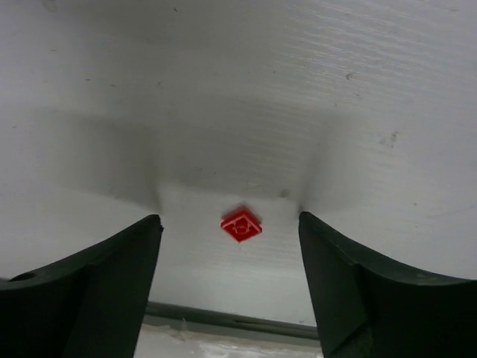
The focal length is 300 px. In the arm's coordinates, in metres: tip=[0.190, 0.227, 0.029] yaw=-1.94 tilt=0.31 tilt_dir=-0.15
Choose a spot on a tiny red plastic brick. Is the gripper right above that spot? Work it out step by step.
Tiny red plastic brick: pixel (241, 224)
Where the gripper would land: (230, 214)
Error right in the image ≈ 0.006 m
Error up in the image ≈ -0.005 m
Image right, in the arm's axes = (cos(yaw), sin(yaw)) = (cos(-1.94), sin(-1.94)) = (-0.361, -0.933)
Image up, in the arm's axes = (-sin(yaw), cos(yaw)) = (0.933, -0.361)
Move = error right * image right + error up * image up = 0.006 * (-0.361, -0.933) + (-0.005) * (0.933, -0.361) = (-0.007, -0.004) m
Goal = tip + move = (0.190, 0.227) + (-0.007, -0.004) = (0.183, 0.223) m
Length of the move = sqrt((-0.007)^2 + (-0.004)^2) = 0.008 m
Lined up (within 0.02 m)? 0.008 < 0.02, so yes
